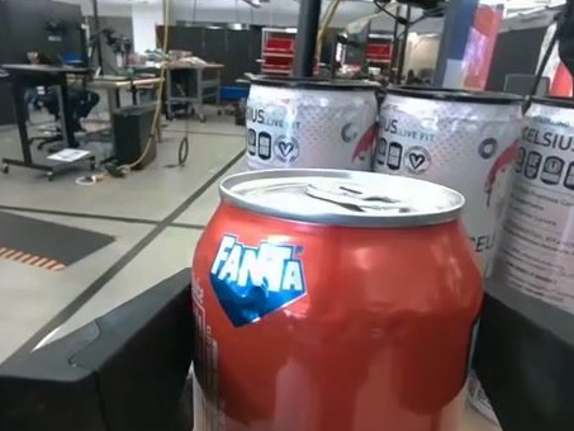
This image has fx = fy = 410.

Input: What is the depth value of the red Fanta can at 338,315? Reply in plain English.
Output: The depth is 0.07 m.
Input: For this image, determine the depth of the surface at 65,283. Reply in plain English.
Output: Looks like 2.11 m.
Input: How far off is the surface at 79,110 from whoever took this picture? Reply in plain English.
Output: It's about 4.08 m away.
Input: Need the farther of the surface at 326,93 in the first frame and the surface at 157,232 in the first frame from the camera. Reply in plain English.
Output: The surface at 157,232 in the first frame, by depth.
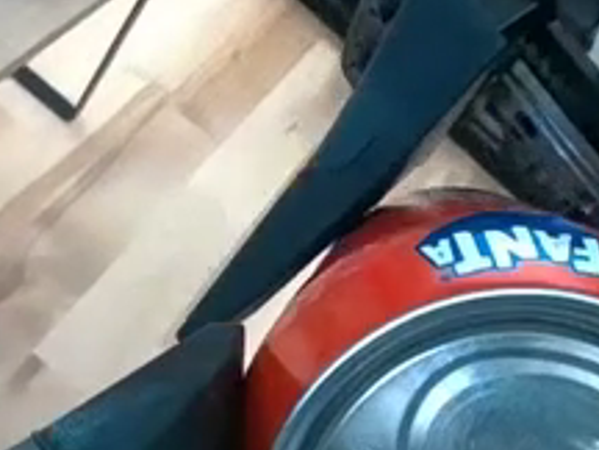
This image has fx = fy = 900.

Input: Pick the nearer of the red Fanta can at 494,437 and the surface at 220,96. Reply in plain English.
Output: I'd say the red Fanta can at 494,437.
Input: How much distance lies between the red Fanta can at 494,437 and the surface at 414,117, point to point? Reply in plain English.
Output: Somewhere around 0.08 m.
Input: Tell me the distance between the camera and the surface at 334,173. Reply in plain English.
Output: Around 0.16 m.
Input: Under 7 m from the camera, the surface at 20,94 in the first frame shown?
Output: Yes
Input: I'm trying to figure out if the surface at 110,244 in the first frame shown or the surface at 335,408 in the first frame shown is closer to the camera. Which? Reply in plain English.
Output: Looks like the surface at 335,408 in the first frame shown.
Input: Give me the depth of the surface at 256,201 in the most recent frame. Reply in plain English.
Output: About 0.55 m from the camera.
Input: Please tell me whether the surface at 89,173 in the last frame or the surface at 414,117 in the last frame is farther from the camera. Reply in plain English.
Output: The surface at 89,173 in the last frame, I'd say.
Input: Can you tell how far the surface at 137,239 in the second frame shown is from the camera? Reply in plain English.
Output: Close to 0.50 m.
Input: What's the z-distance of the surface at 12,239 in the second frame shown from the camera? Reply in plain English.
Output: Estimated at 0.47 m.
